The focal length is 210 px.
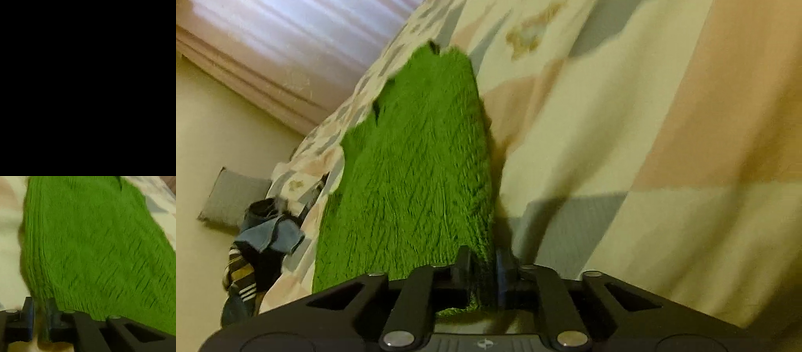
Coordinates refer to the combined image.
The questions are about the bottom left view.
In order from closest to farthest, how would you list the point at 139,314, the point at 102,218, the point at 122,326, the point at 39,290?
the point at 122,326 → the point at 39,290 → the point at 139,314 → the point at 102,218

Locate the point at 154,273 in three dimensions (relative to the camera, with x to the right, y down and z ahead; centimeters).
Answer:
(11.0, 1.6, 33.3)

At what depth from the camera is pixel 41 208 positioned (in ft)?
0.800

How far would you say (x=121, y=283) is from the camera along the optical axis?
0.880 ft

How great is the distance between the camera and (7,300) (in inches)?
6.35

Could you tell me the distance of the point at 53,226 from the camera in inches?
9.48

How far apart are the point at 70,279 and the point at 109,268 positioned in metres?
0.074

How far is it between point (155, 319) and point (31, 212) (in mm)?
215

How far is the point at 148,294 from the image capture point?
291 mm

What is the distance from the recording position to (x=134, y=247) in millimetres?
336

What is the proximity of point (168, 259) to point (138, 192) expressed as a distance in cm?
29.3

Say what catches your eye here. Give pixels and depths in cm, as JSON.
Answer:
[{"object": "green knitted sweater", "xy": [96, 246], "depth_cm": 28.2}]

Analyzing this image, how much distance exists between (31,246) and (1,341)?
14.3 centimetres

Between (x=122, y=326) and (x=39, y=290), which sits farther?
(x=39, y=290)

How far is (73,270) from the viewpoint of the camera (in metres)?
0.224

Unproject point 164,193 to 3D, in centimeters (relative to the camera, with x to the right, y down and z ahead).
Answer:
(47.3, -40.2, 113.4)

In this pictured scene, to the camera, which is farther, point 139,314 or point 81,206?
point 81,206

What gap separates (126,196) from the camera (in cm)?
51.4
